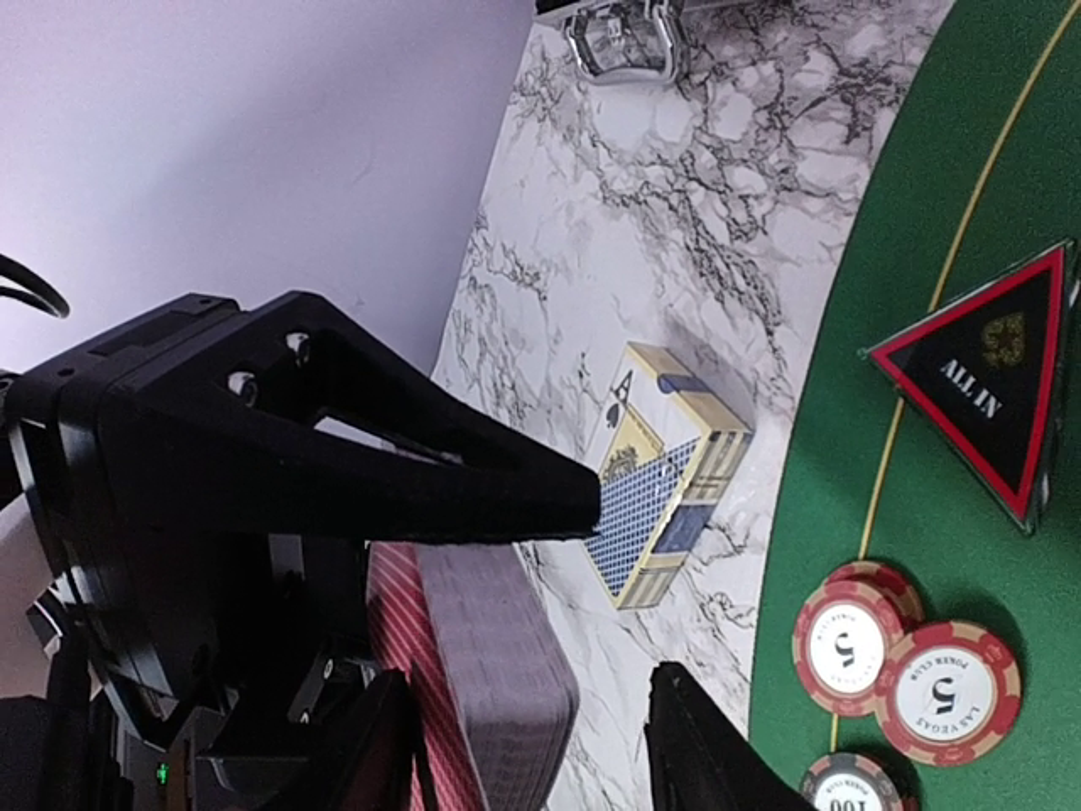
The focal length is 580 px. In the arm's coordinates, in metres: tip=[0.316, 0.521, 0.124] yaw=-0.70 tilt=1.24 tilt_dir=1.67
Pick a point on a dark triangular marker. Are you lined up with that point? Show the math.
Dark triangular marker: pixel (977, 364)
Going straight down, the gripper lands at: (533, 696)
Gap right in the image: about 0.045 m
Gap up in the image: about 0.061 m
Image right, in the arm's axes = (cos(yaw), sin(yaw)) = (cos(-0.70), sin(-0.70)) = (0.765, -0.644)
Image up, in the arm's axes = (-sin(yaw), cos(yaw)) = (0.644, 0.765)
Move = gap right * image right + gap up * image up = 0.045 * (0.765, -0.644) + 0.061 * (0.644, 0.765) = (0.074, 0.018) m
New position = tip + move = (0.316, 0.521) + (0.074, 0.018) = (0.390, 0.539) m
Length of the move = sqrt(0.074^2 + 0.018^2) = 0.076 m
Lined up (within 0.02 m)? 0.076 >= 0.02, so no
